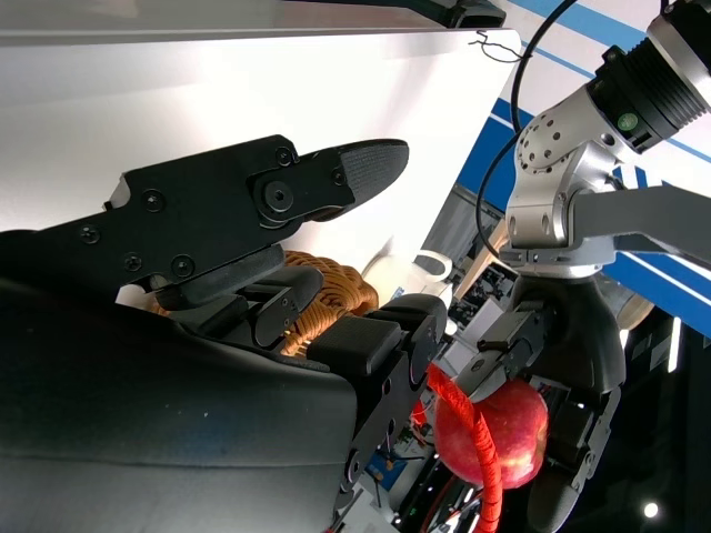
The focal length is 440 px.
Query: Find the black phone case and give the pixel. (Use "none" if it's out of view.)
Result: none
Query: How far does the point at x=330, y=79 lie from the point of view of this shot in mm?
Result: 284 millimetres
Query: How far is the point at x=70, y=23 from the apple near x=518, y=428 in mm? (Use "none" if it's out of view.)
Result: 286 millimetres
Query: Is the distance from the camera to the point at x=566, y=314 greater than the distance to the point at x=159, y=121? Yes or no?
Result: yes
